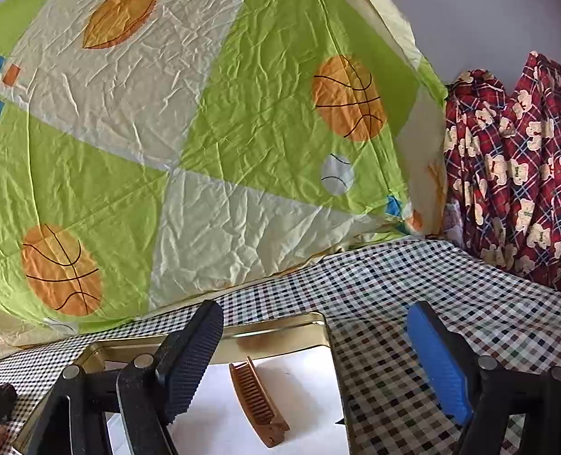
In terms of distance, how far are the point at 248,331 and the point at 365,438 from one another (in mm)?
146

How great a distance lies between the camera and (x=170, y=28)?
343 millimetres

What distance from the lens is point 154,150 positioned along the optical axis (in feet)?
1.211

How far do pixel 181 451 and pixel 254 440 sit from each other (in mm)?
63

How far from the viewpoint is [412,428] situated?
14.1 cm

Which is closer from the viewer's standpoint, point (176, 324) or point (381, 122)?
point (176, 324)

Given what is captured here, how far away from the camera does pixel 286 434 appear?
16.3cm

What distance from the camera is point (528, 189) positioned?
1.399 ft

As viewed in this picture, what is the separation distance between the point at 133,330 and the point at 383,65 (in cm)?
66.0

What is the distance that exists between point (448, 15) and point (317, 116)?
1.689 ft

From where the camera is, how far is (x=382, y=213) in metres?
0.474

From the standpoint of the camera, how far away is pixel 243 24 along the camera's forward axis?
1.223 feet

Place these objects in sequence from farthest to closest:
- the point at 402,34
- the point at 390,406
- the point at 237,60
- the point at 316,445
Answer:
the point at 402,34, the point at 237,60, the point at 390,406, the point at 316,445

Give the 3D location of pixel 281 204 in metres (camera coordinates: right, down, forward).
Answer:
(0.001, -0.035, 0.433)

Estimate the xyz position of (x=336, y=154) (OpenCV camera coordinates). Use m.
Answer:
(0.090, -0.120, 0.445)

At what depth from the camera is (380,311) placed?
298 millimetres

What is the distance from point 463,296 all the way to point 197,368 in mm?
296

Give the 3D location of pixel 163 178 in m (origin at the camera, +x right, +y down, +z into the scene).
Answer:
(-0.171, -0.070, 0.379)

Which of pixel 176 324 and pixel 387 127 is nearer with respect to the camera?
pixel 176 324

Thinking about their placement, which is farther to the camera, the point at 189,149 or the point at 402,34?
the point at 402,34

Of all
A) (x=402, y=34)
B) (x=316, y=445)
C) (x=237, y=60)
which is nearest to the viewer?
(x=316, y=445)

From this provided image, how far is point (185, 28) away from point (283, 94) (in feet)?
0.674

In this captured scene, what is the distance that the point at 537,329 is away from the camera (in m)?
0.158
